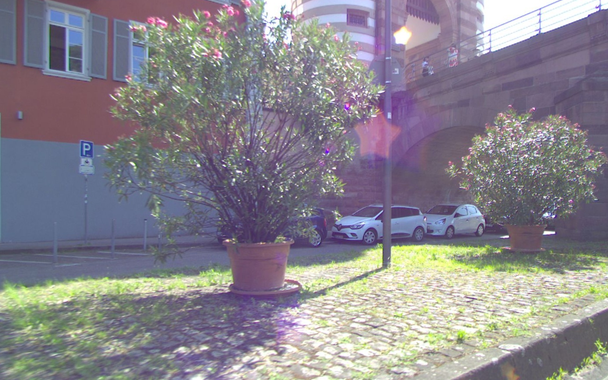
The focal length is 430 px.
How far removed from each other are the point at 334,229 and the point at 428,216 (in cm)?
508

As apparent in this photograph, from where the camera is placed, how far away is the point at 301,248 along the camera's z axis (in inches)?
562

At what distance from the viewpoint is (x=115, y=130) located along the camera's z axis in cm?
1527

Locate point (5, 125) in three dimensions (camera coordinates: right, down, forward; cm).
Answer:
(-921, -190, 1337)

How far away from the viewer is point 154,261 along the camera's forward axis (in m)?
11.0

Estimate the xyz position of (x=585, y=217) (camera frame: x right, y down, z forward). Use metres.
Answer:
(8.19, 0.76, 12.59)

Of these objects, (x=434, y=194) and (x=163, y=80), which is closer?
(x=163, y=80)

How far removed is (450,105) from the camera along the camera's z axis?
17.9 metres

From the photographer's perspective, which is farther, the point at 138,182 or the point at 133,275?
the point at 133,275

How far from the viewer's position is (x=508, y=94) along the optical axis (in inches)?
629

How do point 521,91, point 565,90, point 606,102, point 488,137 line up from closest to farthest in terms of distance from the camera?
point 488,137 → point 606,102 → point 565,90 → point 521,91

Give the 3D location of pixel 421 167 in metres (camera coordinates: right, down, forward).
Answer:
(5.86, -1.07, 21.52)

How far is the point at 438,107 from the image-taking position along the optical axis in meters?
18.4

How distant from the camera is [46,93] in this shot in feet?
46.2

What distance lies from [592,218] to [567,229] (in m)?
1.30

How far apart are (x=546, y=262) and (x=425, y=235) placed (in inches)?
470

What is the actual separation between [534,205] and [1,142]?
14.7m

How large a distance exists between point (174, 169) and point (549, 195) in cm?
714

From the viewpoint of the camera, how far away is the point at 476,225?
1960 centimetres

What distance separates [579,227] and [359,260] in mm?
8584

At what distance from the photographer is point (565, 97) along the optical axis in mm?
13859

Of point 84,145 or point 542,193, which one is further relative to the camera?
point 84,145

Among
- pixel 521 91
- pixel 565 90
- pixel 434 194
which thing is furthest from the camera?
pixel 434 194
